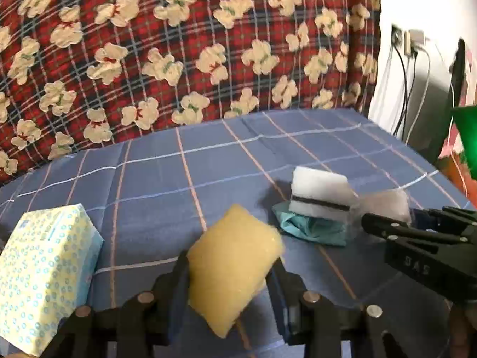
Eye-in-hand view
> Check this for me: is the yellow sponge narrower than 20 mm?
No
> Taking the blue checked cloth at <171, 186> as the reference, is the yellow sponge farther or closer from the camera's point of view?
Closer
> Considering only the vertical axis of the image, is the blue checked cloth at <171, 186> down or up from the yellow sponge?
Up
